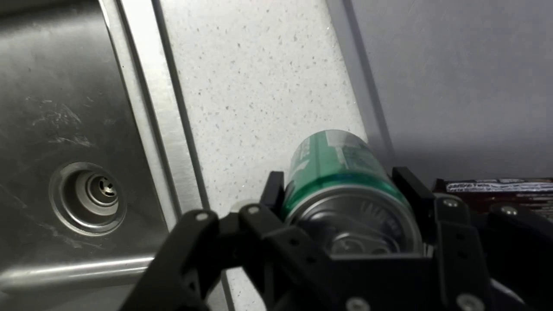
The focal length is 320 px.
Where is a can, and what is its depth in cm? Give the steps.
Pixel: (346, 204)
Edge pixels: (285, 194), (399, 191)
Size in the image = √((399 − 285)² + (194 − 191)²) = 114 px
Real size ≈ 4.6 cm
Distance = focal length × real size / size in the image = 320 × 4.6 / 114 = 12.9 cm
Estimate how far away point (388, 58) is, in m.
0.27
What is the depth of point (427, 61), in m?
0.26
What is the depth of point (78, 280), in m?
0.43
